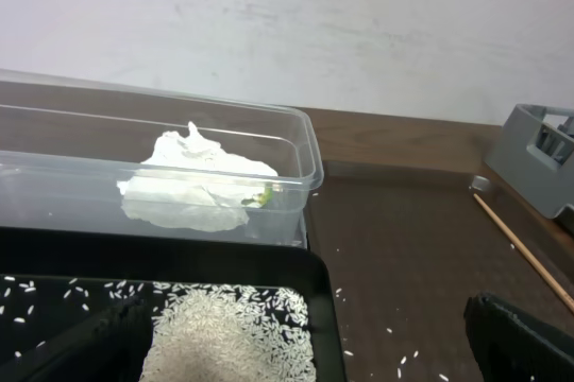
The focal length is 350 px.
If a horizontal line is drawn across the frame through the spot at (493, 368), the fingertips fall above it.
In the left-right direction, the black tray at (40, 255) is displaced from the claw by 194 millimetres to the left.
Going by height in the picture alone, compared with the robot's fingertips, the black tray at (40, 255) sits higher.
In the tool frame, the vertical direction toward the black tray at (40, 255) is down.
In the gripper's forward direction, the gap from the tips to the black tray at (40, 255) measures 132 millimetres.
